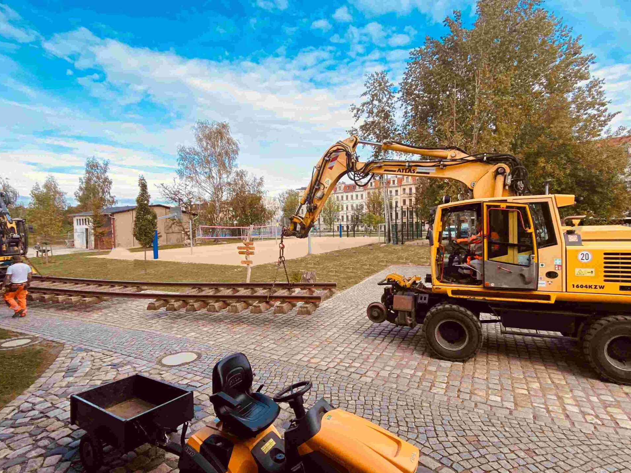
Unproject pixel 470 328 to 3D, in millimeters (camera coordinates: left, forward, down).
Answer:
(-2535, 5736, 1504)

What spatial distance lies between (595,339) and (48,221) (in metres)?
33.8

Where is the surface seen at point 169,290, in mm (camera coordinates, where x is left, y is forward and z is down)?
(5046, 12122, 1855)

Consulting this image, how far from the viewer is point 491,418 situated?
4139mm

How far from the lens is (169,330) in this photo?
304 inches

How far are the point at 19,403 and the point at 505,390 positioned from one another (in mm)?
6453

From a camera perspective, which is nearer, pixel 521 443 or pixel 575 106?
pixel 521 443

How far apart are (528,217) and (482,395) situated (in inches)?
106

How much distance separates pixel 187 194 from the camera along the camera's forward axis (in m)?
43.3

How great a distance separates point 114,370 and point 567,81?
95.8 feet

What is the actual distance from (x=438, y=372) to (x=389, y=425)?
1822 millimetres

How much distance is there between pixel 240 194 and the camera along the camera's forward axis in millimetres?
44493

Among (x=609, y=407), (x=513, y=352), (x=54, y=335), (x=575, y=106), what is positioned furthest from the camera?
(x=575, y=106)

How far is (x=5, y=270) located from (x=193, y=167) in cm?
3233

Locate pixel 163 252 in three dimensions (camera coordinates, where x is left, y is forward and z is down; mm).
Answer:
(12947, 29892, 1357)

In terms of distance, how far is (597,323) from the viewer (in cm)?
505

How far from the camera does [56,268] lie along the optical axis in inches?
787

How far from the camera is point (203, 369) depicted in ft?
18.4

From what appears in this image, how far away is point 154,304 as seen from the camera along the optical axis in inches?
351

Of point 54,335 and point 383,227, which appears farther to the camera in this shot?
point 383,227

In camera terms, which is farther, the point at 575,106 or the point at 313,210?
the point at 575,106

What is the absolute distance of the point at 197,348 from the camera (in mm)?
6592

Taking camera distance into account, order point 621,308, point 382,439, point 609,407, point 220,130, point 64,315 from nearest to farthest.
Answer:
point 382,439 → point 609,407 → point 621,308 → point 64,315 → point 220,130
